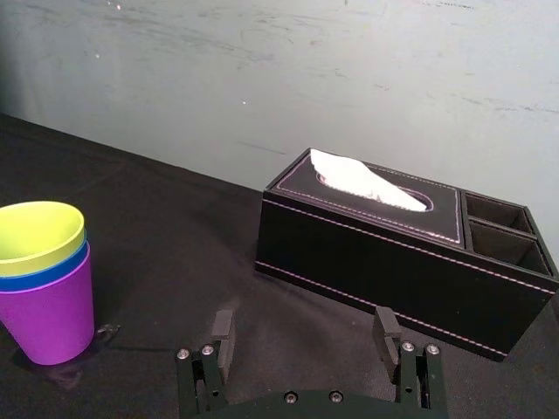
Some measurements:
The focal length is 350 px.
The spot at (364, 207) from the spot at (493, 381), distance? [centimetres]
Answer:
18 centimetres
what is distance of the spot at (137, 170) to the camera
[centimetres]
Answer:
50 centimetres
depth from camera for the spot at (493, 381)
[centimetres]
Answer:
28 centimetres
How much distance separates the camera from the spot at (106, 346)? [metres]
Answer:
0.26 metres
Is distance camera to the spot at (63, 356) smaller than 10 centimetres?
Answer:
no
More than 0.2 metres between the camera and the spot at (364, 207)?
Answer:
yes
